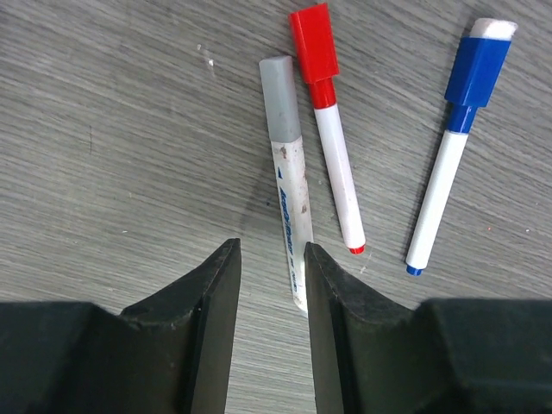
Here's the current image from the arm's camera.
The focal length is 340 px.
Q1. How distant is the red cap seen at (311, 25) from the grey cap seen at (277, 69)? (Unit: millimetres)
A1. 18mm.

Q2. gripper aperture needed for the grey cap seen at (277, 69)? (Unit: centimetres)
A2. 1.2cm.

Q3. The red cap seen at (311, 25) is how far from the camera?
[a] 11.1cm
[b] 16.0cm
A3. a

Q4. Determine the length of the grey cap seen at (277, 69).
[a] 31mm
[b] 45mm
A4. a

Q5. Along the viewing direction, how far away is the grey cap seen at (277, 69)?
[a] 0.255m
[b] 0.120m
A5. b

